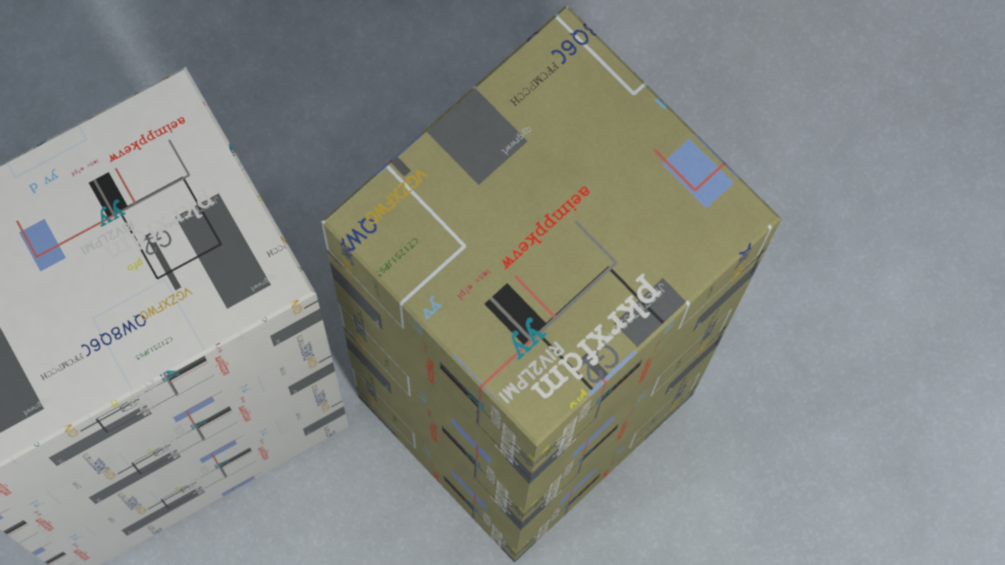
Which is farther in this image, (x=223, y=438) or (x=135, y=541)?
(x=135, y=541)

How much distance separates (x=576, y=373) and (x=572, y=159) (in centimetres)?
4.9

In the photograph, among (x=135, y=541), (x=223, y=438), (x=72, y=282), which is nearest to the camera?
(x=72, y=282)

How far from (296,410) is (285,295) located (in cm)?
10.6

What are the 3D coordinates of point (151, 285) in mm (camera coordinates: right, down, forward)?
(-81, 1, 521)

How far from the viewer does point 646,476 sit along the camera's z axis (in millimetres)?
679

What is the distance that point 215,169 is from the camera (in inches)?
20.81

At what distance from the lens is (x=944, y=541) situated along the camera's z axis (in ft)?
2.216

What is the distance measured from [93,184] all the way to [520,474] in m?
0.121

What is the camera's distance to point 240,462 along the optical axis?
2.113 feet

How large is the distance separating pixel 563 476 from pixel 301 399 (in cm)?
8.0

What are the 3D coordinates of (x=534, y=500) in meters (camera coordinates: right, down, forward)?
(0.008, 0.055, 0.570)

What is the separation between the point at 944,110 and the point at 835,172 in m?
0.041

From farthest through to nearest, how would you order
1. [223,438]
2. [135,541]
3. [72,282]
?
1. [135,541]
2. [223,438]
3. [72,282]

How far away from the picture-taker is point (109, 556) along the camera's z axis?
2.179 ft

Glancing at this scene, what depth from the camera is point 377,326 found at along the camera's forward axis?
543 mm

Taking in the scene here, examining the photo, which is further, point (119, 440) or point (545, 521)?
point (545, 521)

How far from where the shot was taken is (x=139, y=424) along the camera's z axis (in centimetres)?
54.3

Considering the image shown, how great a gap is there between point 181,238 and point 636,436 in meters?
0.178

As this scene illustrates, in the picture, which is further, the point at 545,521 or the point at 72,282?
the point at 545,521

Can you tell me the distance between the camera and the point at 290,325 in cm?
53.6

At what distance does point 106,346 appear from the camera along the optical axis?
20.37 inches

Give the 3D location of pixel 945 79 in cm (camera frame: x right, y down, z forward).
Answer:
(14.1, -6.4, 71.3)
